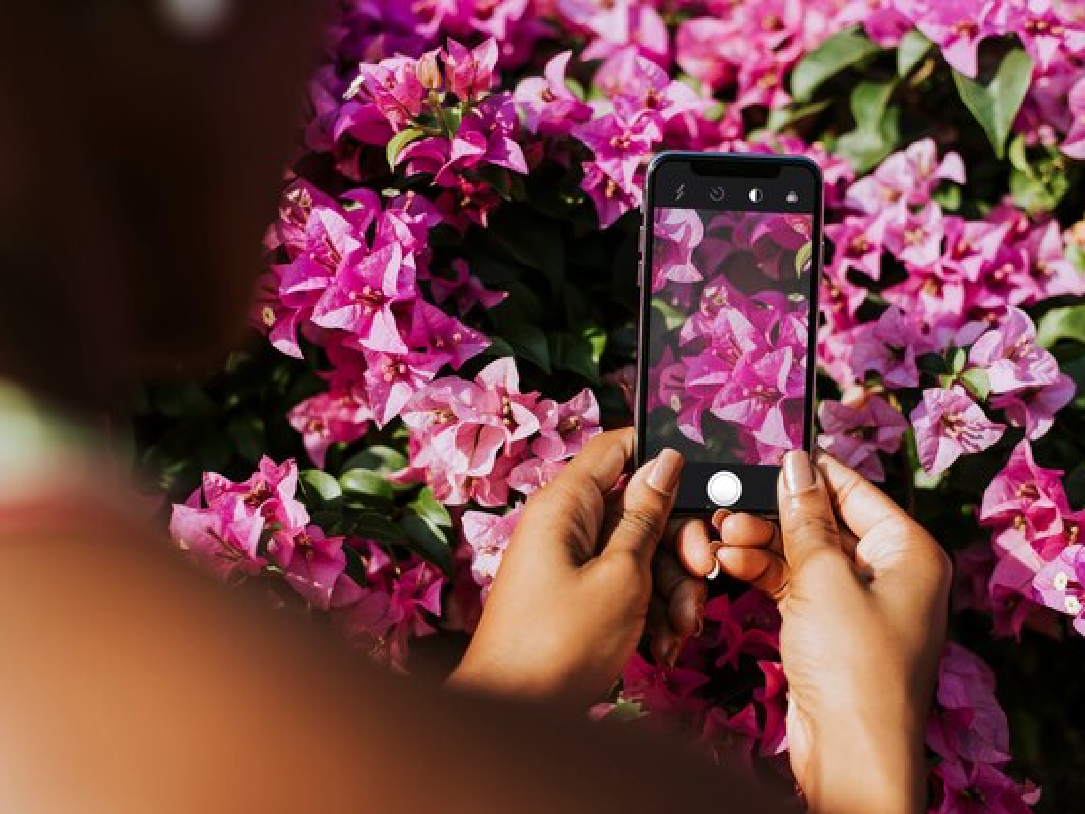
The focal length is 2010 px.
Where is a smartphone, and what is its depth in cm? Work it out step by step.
Position in the image: (728, 321)
Edges: (717, 508), (732, 157)
Apparent size = √((732 - 717)² + (508 - 157)²) = 351 px
Real size ≈ 14.2 cm
Distance from the camera = focal length · real size / apparent size = 2010 · 14.2 / 351 = 81.3 cm
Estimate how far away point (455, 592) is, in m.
0.86
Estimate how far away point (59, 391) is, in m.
0.53
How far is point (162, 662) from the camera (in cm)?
51.3
